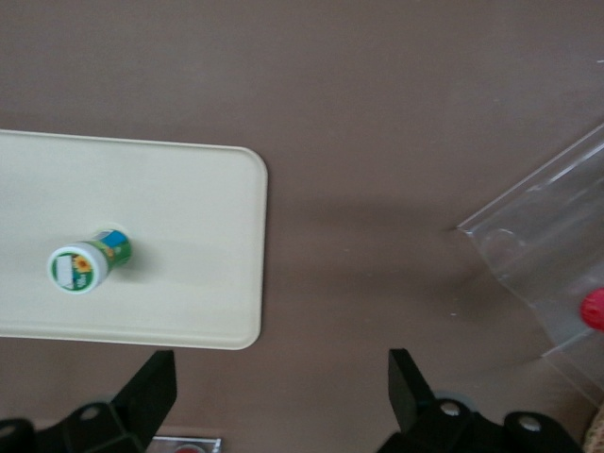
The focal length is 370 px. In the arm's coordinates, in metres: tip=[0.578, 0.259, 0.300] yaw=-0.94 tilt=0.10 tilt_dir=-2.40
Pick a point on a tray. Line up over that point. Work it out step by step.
Tray: pixel (189, 293)
Where the gripper would land: (296, 212)
Offset right in the image ≈ -0.144 m
Offset up in the image ≈ -0.104 m
Image right, in the arm's axes = (cos(yaw), sin(yaw)) = (cos(-0.94), sin(-0.94)) = (0.590, -0.808)
Image up, in the arm's axes = (-sin(yaw), cos(yaw)) = (0.808, 0.590)
Move = offset right × image right + offset up × image up = -0.144 × (0.590, -0.808) + (-0.104) × (0.808, 0.590) = (-0.169, 0.055) m
Goal = tip + move = (0.578, 0.259) + (-0.169, 0.055) = (0.409, 0.314) m
Distance to move = √((-0.169)² + 0.055²) = 0.178 m
Lined up already (within 0.02 m)? 0.178 ≥ 0.02, so no
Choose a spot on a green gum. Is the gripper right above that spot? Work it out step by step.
Green gum: pixel (84, 263)
Where the gripper would land: (296, 212)
Offset right in the image ≈ -0.221 m
Offset up in the image ≈ -0.032 m
Image right, in the arm's axes = (cos(yaw), sin(yaw)) = (cos(-0.94), sin(-0.94)) = (0.590, -0.808)
Image up, in the arm's axes = (-sin(yaw), cos(yaw)) = (0.808, 0.590)
Move = offset right × image right + offset up × image up = -0.221 × (0.590, -0.808) + (-0.032) × (0.808, 0.590) = (-0.156, 0.160) m
Goal = tip + move = (0.578, 0.259) + (-0.156, 0.160) = (0.422, 0.419) m
Distance to move = √((-0.156)² + 0.160²) = 0.223 m
Lined up (within 0.02 m)? 0.223 ≥ 0.02, so no
